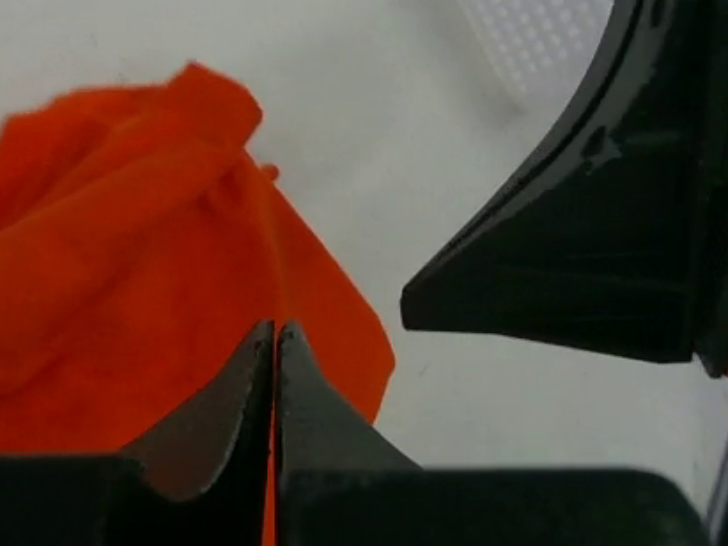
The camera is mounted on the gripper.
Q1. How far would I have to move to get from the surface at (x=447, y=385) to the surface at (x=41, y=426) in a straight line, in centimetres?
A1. 23.5 cm.

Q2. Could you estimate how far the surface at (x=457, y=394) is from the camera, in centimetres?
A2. 40.1 cm.

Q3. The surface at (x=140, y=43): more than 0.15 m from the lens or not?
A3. Yep.

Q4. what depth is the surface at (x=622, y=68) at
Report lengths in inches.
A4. 6.7 in.

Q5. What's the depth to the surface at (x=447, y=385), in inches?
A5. 15.6 in.

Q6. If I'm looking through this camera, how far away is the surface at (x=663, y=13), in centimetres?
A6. 15.4 cm.

